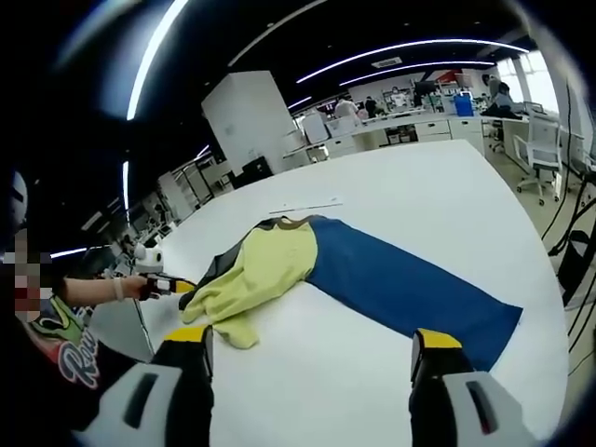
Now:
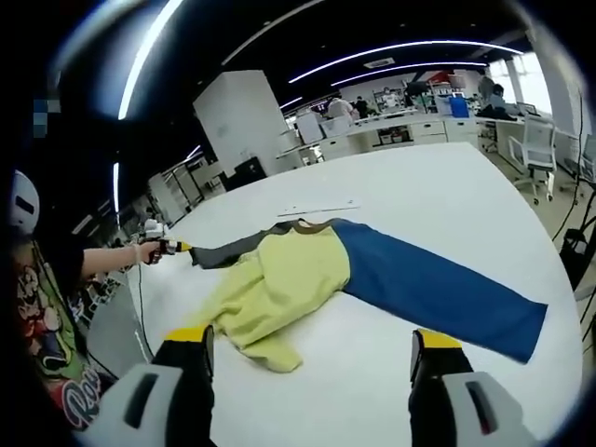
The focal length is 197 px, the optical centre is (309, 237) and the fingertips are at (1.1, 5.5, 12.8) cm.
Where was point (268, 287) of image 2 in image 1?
[244, 275]
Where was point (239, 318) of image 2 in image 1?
[217, 299]
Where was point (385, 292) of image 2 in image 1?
[344, 285]
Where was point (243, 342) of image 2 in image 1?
[214, 319]
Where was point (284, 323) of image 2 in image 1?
[250, 306]
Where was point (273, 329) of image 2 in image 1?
[239, 310]
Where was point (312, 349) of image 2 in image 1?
[269, 330]
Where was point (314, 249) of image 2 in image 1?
[288, 242]
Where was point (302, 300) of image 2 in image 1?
[266, 286]
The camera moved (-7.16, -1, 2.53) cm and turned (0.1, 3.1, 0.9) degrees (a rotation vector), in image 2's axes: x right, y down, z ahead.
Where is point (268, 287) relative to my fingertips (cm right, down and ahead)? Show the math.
Match in image 1: (244, 275)
Lens distortion: too large to triangulate
Depth by eye: about 33.1 cm
Right of the camera: about -7.1 cm
Down from the camera: about 8.6 cm
From the fingertips = (right, down, depth) - fingertips = (-7.1, 8.6, 33.1) - (1.1, 5.5, 12.8) = (-8.2, 3.1, 20.3) cm
Between the fingers? no
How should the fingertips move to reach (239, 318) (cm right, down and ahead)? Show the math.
Match in image 1: (217, 299)
Lens distortion: too large to triangulate
Depth by eye: about 27.8 cm
Right of the camera: about -11.0 cm
Down from the camera: about 12.6 cm
From the fingertips = (right, down, depth) - fingertips = (-11.0, 12.6, 27.8) - (1.1, 5.5, 12.8) = (-12.1, 7.1, 15.0) cm
Between the fingers? no
